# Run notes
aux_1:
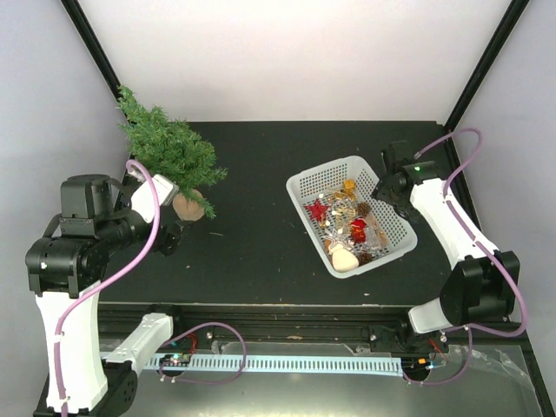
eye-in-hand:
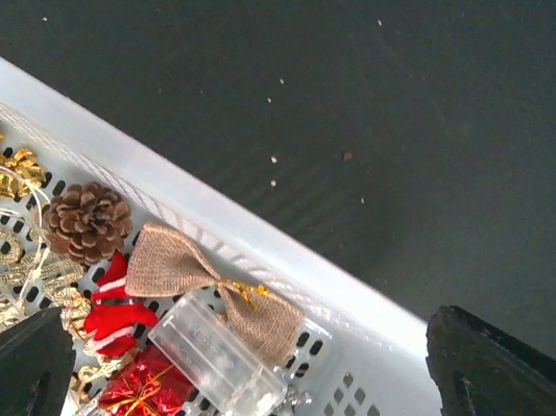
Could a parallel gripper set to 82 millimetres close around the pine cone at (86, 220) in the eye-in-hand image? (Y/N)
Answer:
Y
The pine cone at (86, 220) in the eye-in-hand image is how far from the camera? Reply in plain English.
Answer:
Its depth is about 207 millimetres.
